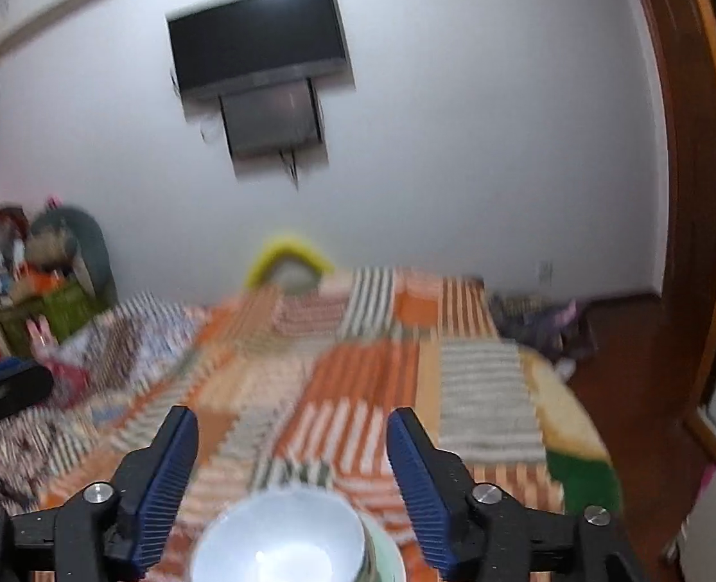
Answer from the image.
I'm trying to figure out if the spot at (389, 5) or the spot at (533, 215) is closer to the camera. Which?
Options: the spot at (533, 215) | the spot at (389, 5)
the spot at (389, 5)
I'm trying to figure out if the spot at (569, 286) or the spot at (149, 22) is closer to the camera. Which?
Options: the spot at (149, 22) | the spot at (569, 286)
the spot at (149, 22)
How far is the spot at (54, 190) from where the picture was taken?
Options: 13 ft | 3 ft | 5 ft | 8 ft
5 ft
